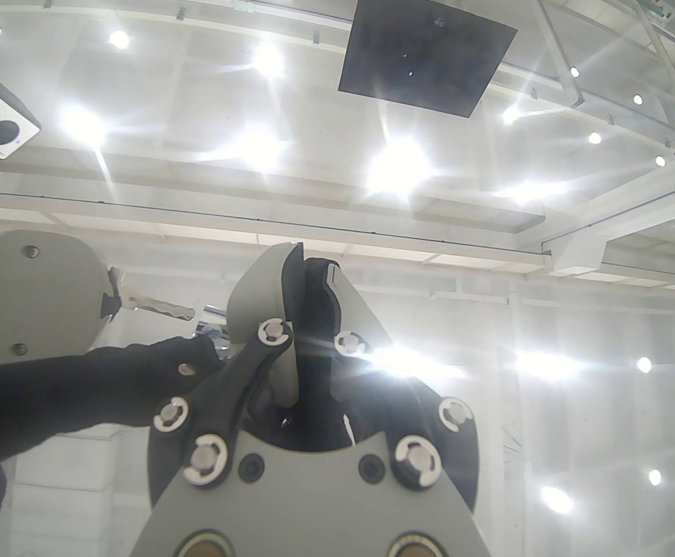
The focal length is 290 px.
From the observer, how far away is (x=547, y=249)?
5142 millimetres

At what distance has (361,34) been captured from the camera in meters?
2.912

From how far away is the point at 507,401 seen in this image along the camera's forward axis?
4.490 m

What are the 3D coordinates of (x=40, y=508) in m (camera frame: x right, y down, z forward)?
(-4.449, 3.492, 3.525)

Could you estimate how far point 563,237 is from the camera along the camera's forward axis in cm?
487.3

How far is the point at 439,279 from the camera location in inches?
207.87

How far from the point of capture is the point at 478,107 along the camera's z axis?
4.549 meters

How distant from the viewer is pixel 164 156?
4.345 m

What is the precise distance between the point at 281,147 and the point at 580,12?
531.9cm

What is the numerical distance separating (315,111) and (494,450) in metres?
5.844

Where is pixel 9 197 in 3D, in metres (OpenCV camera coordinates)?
(-5.669, -1.393, 4.087)

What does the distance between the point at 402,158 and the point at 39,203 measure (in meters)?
6.288

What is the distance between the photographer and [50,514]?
139.27 inches

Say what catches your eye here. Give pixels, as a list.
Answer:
- lock (314, 301)
- key (152, 304)

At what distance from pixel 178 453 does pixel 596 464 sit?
258.59 inches
